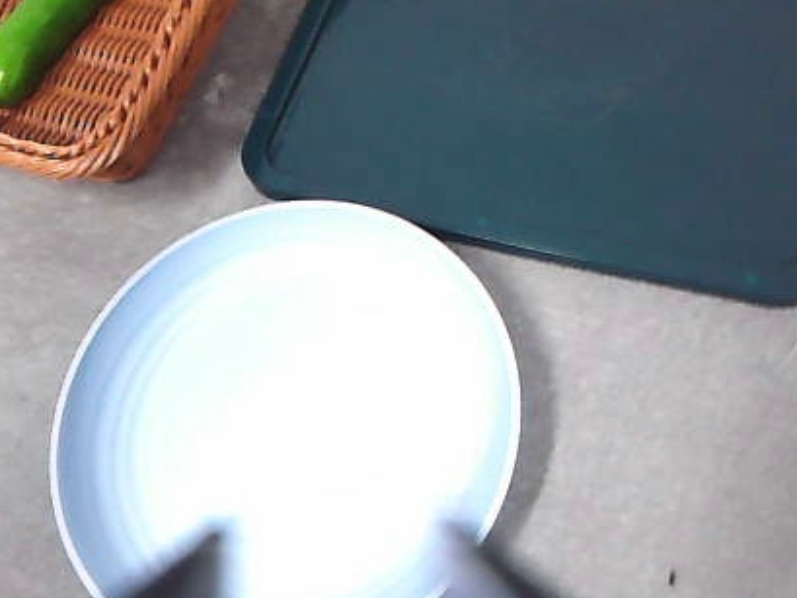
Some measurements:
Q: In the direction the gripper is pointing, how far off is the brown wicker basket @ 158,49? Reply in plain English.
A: Projected onto the approach axis, the distance from the fingertips to the brown wicker basket @ 158,49 comes to 31.3 centimetres.
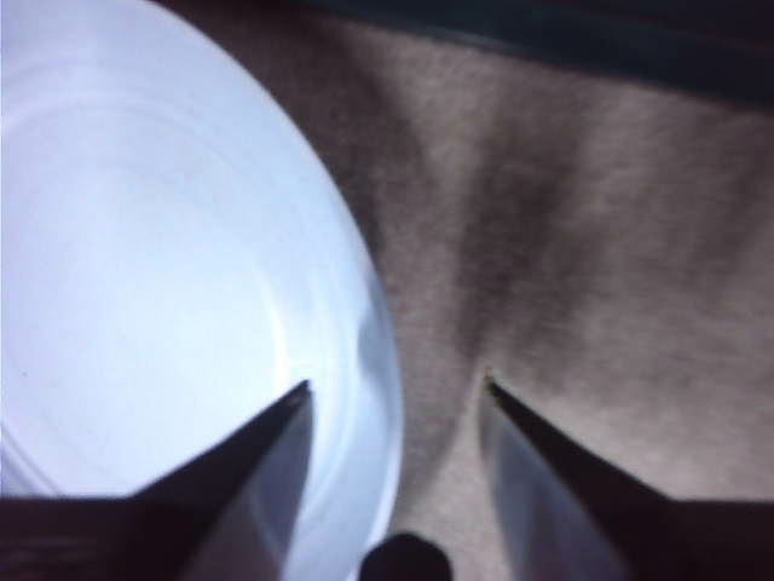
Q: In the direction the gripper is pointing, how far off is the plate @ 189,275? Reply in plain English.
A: Projected onto the approach axis, the distance from the fingertips to the plate @ 189,275 comes to 4.9 centimetres.
